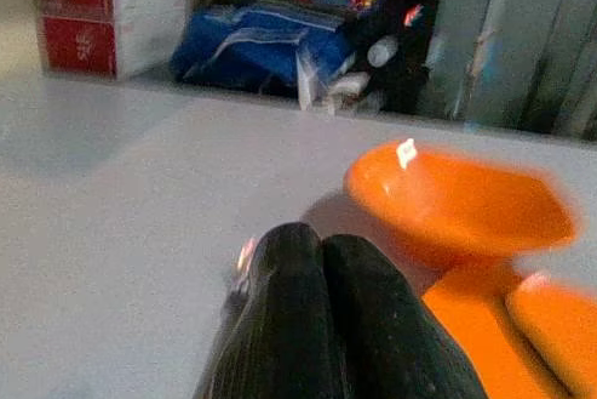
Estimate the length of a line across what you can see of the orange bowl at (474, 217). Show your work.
Physical size ≈ 16.3 cm
Endpoints: (345, 183), (568, 243)
Size in pixels = √((568 - 345)² + (243 - 183)²) = 231 px
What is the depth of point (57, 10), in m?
0.85
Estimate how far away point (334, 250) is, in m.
0.09
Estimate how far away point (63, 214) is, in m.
0.40
